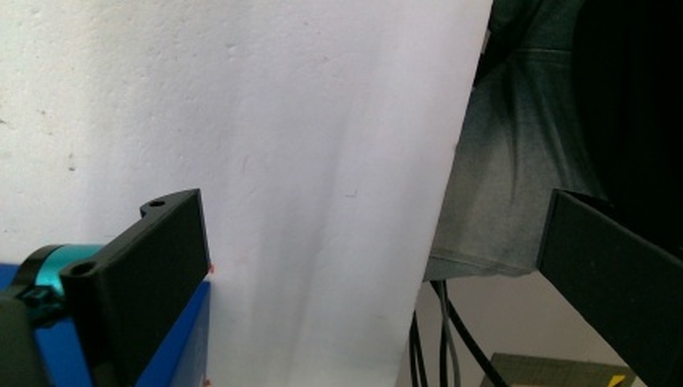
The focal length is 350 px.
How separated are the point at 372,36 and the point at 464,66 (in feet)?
0.188

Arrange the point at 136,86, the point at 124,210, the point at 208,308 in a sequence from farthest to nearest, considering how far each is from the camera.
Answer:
the point at 208,308
the point at 124,210
the point at 136,86

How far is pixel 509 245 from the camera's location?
1.089 feet

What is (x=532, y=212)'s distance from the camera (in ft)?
1.056

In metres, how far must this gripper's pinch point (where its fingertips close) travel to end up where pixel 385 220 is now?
0.117

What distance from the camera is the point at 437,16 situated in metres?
0.194

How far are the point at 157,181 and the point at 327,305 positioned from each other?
136 mm

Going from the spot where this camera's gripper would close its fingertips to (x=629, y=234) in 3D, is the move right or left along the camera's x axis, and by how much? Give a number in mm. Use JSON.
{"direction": "right", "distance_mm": 49}

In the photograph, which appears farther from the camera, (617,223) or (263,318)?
(263,318)

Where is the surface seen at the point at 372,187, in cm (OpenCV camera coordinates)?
(2.0, -0.4, 22.1)

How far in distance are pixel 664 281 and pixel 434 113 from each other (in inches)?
6.31

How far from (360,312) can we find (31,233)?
209 millimetres

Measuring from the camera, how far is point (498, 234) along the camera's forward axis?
32.8 cm

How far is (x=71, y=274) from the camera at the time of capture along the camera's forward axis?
58 mm

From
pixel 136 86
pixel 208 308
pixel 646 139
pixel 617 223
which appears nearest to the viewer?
pixel 617 223

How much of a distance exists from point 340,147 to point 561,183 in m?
0.230

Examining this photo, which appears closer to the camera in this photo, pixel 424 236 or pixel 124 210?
pixel 124 210

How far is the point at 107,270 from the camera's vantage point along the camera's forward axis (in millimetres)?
60

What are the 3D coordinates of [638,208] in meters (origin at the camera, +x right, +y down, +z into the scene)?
(0.242, 0.012, 0.283)

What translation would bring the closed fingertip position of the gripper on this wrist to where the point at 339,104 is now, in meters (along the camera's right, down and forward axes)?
(-0.011, -0.059, 0.089)

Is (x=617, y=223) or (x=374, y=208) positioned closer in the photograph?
(x=617, y=223)

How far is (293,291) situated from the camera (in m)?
0.237

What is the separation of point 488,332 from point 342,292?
103.1 centimetres

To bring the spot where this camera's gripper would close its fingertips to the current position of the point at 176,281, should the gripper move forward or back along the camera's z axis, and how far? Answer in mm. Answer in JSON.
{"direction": "back", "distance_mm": 30}

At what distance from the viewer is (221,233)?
21.8 centimetres

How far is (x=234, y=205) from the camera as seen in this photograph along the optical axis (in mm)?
213

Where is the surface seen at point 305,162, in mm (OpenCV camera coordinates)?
(-22, -19, 210)
